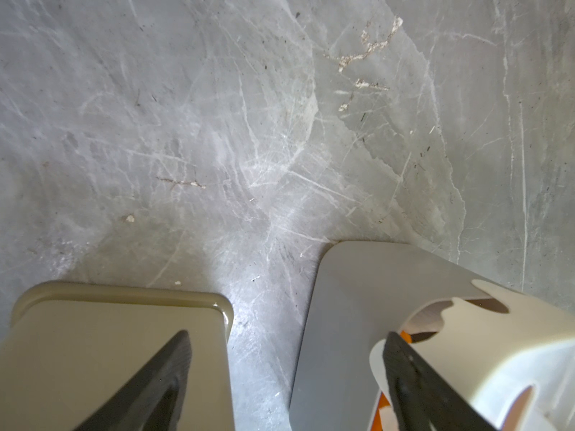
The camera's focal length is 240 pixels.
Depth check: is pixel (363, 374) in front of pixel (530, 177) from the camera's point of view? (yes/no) yes
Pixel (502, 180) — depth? 260 mm
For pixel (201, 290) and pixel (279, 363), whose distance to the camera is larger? pixel (279, 363)
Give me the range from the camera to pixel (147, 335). 135 mm
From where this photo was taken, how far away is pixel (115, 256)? 147 mm
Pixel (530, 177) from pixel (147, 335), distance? 396 mm
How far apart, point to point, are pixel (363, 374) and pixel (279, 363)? 89 mm
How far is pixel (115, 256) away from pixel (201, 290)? 57 mm
